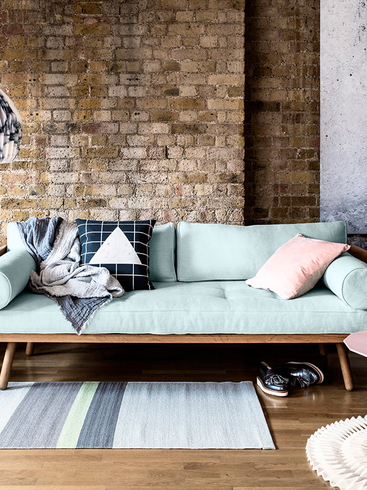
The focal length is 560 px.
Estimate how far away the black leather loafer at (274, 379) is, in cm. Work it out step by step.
Opposite edges: (257, 371), (287, 395)
Physical size ≈ 19.2 cm
Size in the image = sqrt((287 - 257)^2 + (395 - 371)^2) = 38 px
Depth = focal length * physical size / size in the image = 560 * 19.2 / 38 = 282.9 cm
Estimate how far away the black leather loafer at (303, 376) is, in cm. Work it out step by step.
Opposite edges: (276, 370), (322, 373)
Physical size ≈ 24.1 cm
Size in the image = sqrt((322 - 276)^2 + (373 - 370)^2) = 46 px
Depth = focal length * physical size / size in the image = 560 * 24.1 / 46 = 293.4 cm
